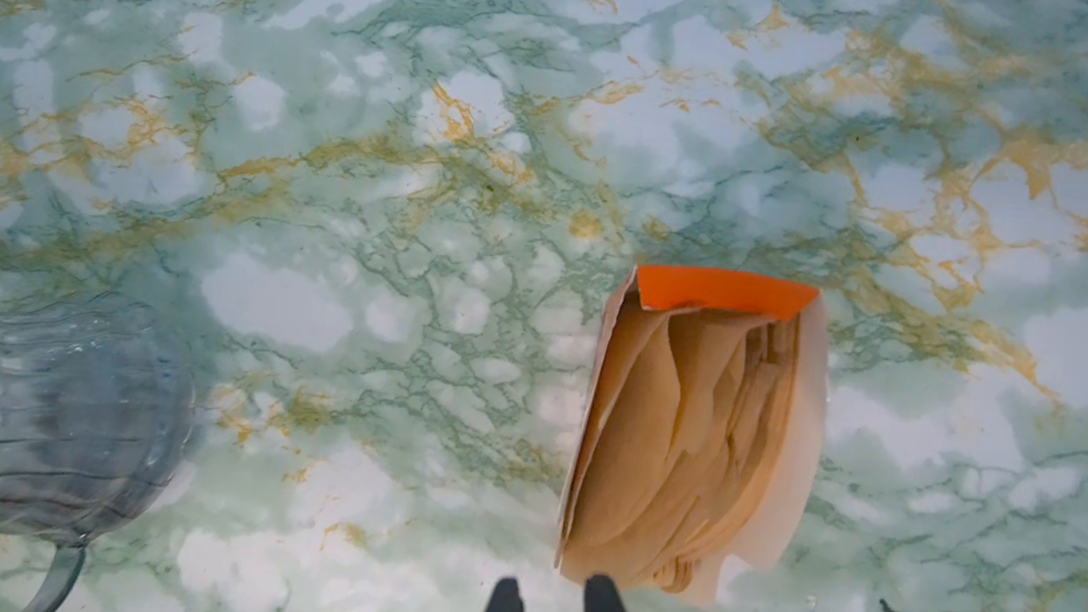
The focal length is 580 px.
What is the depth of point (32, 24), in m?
0.350
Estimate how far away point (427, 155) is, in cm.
30.7
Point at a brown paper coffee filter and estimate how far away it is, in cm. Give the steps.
Position in the image: (634, 438)
Endpoints: (604, 426), (669, 447)
Size in pixels = sqrt((669 - 604)^2 + (447 - 426)^2) = 68 px
Real size: about 2.0 cm
Depth = focal length * real size / size in pixels = 580 * 2.0 / 68 = 17.1 cm
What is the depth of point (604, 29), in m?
0.308
